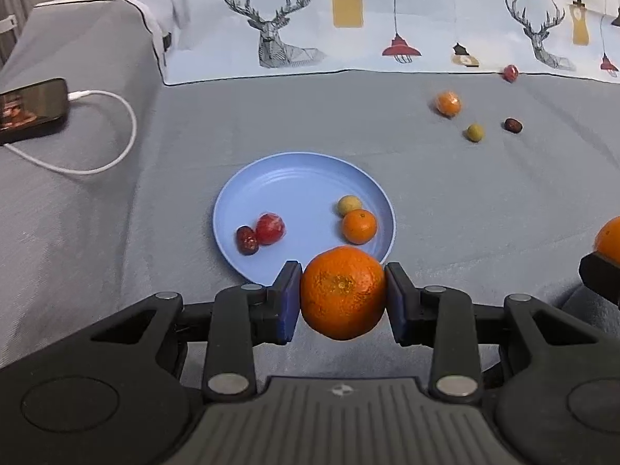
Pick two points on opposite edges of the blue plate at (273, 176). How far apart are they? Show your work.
True size ≈ 20.2 cm
Edge pixels: (213, 231), (387, 196)
Apparent size = √((387 − 213)² + (231 − 196)²) = 177 px
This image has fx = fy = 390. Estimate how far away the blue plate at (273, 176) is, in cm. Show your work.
Distance = focal length × true size / apparent size = 390 × 20.2 / 177 = 44.5 cm
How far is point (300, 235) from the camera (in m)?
0.423
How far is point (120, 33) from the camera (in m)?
0.433
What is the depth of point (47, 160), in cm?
26.9
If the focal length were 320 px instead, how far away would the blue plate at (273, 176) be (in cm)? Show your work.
Distance = focal length × true size / apparent size = 320 × 20.2 / 177 = 36.5 cm
